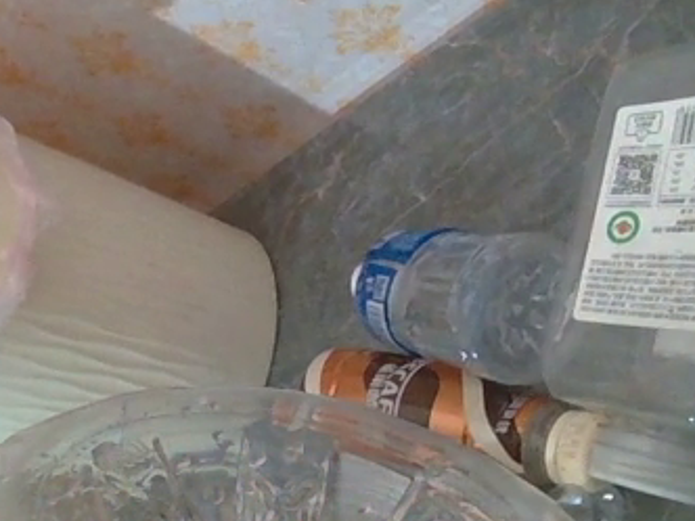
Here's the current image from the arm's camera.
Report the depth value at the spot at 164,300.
53.1 cm
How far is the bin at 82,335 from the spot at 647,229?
33.0 cm
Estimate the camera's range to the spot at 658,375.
28.4 cm
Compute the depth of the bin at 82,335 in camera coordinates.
48.8 cm
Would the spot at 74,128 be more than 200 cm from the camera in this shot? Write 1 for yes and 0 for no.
0
